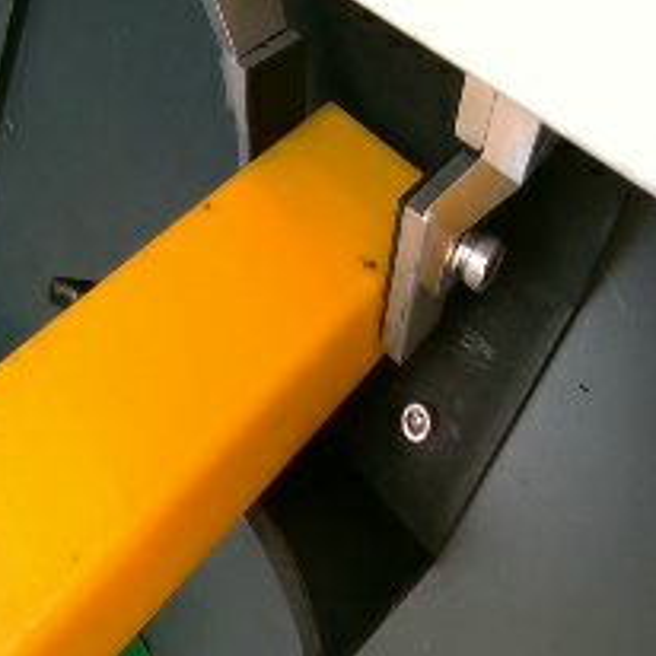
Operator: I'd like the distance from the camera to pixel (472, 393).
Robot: 15.4 cm.
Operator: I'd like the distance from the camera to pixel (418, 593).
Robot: 16.8 cm.
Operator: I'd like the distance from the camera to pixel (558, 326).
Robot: 14.3 cm.
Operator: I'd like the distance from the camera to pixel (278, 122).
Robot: 15.6 cm.
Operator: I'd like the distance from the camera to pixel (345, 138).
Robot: 15.7 cm.
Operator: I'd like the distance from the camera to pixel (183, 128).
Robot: 22.9 cm.
